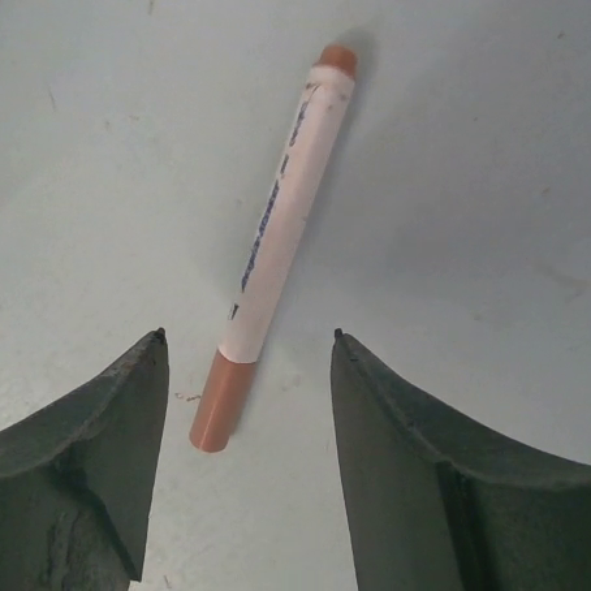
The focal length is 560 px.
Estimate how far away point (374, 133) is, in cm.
16.3
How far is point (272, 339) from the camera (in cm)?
17.4
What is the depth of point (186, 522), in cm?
18.5
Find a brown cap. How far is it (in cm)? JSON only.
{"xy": [224, 402], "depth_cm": 17.2}
